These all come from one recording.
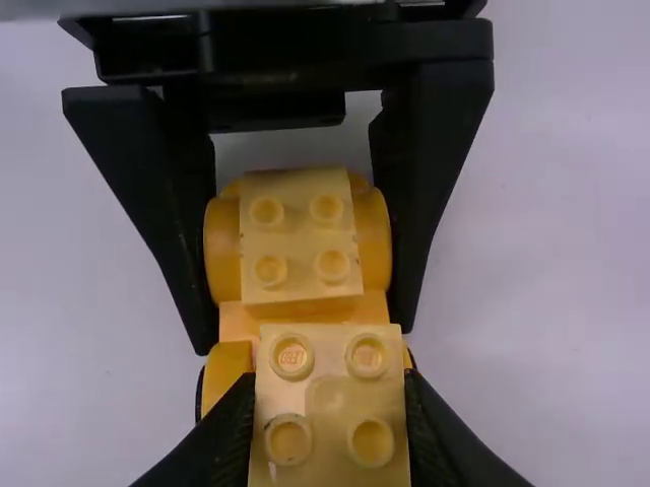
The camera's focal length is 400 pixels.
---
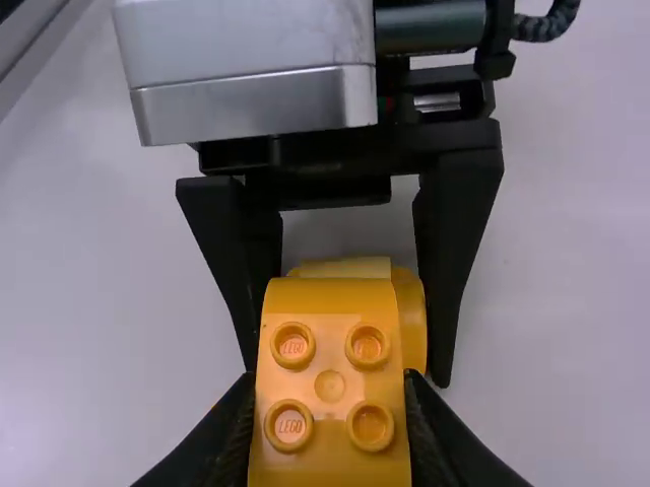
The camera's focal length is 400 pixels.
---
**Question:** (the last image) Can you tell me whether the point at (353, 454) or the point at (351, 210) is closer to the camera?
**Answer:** point at (353, 454)

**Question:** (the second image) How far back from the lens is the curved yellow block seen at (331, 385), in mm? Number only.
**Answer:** 85

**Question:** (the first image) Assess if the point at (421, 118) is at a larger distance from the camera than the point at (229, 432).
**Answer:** yes

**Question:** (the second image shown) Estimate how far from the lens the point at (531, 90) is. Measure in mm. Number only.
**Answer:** 247

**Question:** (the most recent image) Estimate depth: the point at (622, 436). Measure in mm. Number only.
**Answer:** 132

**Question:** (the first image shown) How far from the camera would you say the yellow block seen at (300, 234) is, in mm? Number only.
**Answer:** 109

